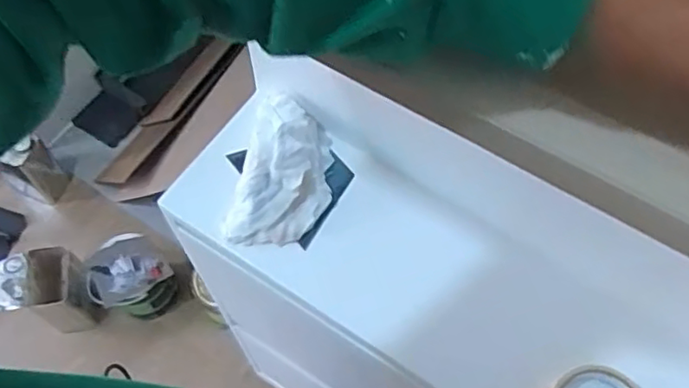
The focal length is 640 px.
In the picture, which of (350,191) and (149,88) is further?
(149,88)

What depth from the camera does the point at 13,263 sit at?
5.264 feet

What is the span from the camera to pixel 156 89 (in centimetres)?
198.2

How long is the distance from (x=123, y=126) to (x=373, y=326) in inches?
62.62

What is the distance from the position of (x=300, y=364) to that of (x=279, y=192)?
15.42 inches

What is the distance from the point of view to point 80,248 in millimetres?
1902

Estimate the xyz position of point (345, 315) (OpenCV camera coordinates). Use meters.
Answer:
(0.001, 0.132, 0.694)

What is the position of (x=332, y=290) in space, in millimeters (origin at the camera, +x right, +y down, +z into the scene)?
(-13, 105, 694)

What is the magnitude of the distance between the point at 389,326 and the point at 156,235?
1330mm

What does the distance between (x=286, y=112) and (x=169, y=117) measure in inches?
50.43

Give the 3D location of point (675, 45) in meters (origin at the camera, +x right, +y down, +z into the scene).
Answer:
(0.098, -0.044, 0.189)

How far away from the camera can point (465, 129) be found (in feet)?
0.862

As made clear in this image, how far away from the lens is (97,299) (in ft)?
5.193

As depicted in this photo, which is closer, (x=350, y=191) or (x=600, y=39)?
(x=600, y=39)

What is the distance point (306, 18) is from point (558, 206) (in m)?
0.530

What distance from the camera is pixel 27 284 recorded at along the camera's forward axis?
1624 mm

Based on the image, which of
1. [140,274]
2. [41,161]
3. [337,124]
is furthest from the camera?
[41,161]

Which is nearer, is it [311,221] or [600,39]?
[600,39]

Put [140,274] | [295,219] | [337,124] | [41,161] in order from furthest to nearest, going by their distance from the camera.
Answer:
[41,161] → [140,274] → [337,124] → [295,219]

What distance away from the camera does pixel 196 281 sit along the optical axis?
161.5 cm

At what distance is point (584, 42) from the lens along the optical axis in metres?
0.199

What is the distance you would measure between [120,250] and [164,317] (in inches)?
9.36

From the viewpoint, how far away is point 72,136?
6.683ft
